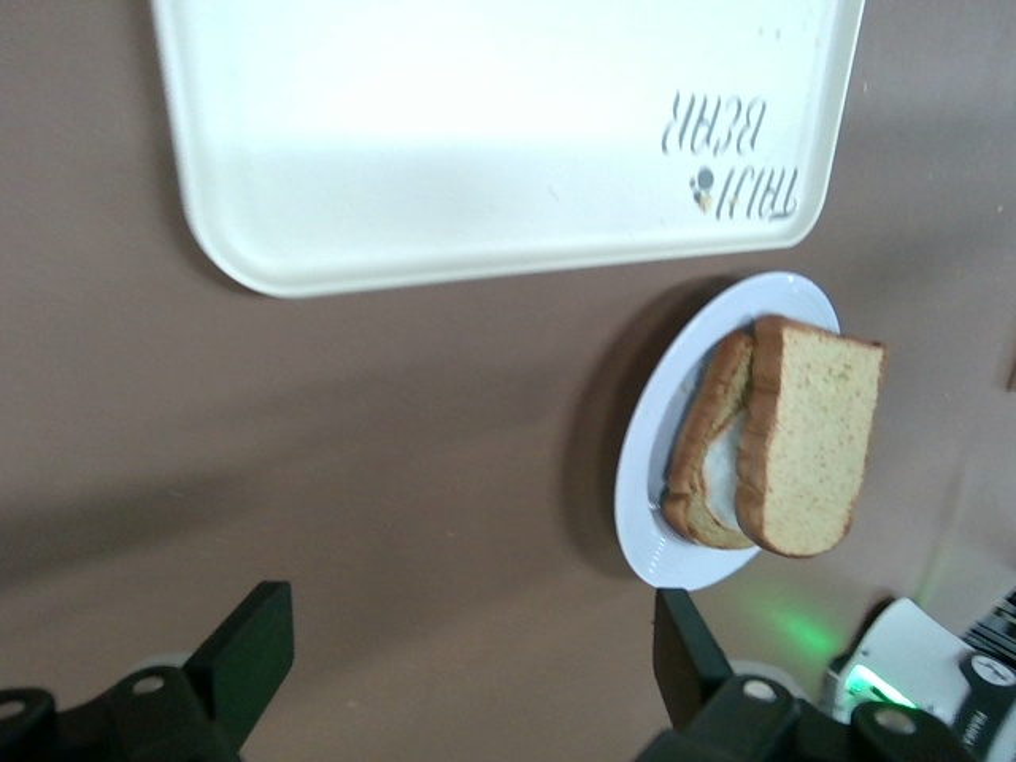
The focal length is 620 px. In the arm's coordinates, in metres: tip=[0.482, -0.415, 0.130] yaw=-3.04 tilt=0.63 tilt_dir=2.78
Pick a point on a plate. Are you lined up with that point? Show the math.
Plate: pixel (661, 556)
Spot straight below the gripper: (319, 443)
Gap right in the picture ≈ 0.196 m
Gap up in the picture ≈ -0.125 m
Picture right, in the arm's axes = (cos(yaw), sin(yaw)) = (cos(-3.04), sin(-3.04)) = (-0.995, -0.101)
Picture up, in the arm's axes = (-sin(yaw), cos(yaw)) = (0.101, -0.995)
Move = gap right · picture right + gap up · picture up = 0.196 · (-0.995, -0.101) + (-0.125) · (0.101, -0.995) = (-0.208, 0.105) m
Goal = tip + move = (0.482, -0.415) + (-0.208, 0.105) = (0.274, -0.310) m
Distance to move = √((-0.208)² + 0.105²) = 0.233 m
Lined up (within 0.02 m)? 0.233 ≥ 0.02, so no
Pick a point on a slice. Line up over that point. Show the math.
Slice: pixel (816, 380)
Spot straight below the gripper: (319, 443)
Gap right in the picture ≈ 0.280 m
Gap up in the picture ≈ -0.012 m (measured in the arm's xy plane; from this camera angle, the point appears above the landing spot)
Picture right, in the arm's axes = (cos(yaw), sin(yaw)) = (cos(-3.04), sin(-3.04)) = (-0.995, -0.101)
Picture up, in the arm's axes = (-sin(yaw), cos(yaw)) = (0.101, -0.995)
Move = gap right · picture right + gap up · picture up = 0.280 · (-0.995, -0.101) + (-0.012) · (0.101, -0.995) = (-0.280, -0.016) m
Goal = tip + move = (0.482, -0.415) + (-0.280, -0.016) = (0.202, -0.431) m
Distance to move = √((-0.280)² + (-0.016)²) = 0.280 m
Lined up already (within 0.02 m)? 0.280 ≥ 0.02, so no
